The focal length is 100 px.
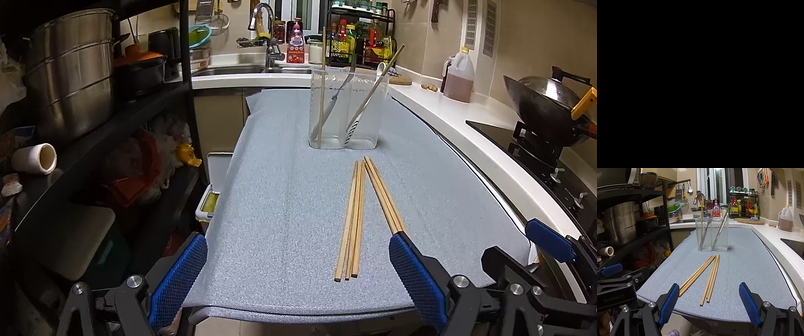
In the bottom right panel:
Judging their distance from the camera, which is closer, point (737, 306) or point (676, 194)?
point (737, 306)

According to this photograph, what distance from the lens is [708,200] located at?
1.339 meters

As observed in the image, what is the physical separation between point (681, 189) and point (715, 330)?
1.718 m

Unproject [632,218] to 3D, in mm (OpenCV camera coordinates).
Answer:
(-513, -256, 592)

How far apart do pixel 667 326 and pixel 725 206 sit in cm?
170.1

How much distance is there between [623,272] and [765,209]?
151.4 cm

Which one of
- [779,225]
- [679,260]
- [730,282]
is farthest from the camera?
[779,225]

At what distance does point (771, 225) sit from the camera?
31.04 inches

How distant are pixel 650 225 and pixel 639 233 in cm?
12.3

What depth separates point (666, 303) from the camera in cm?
7.7

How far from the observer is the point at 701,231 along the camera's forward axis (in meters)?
0.447

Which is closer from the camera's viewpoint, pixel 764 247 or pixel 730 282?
pixel 730 282

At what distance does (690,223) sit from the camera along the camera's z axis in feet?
3.347

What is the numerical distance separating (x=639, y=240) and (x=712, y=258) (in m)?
0.549

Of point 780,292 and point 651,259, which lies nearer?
point 780,292

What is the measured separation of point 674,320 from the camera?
852 millimetres

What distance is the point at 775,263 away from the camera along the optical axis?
324 millimetres

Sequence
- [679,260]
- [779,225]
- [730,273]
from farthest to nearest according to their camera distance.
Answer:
[779,225]
[679,260]
[730,273]

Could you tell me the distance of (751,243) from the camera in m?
0.508

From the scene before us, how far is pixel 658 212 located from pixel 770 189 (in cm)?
122.9

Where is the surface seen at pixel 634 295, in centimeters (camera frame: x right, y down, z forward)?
(-7.2, 4.4, 8.3)

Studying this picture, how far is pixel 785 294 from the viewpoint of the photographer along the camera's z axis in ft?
0.599

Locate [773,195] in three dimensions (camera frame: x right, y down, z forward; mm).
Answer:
(715, -594, 684)
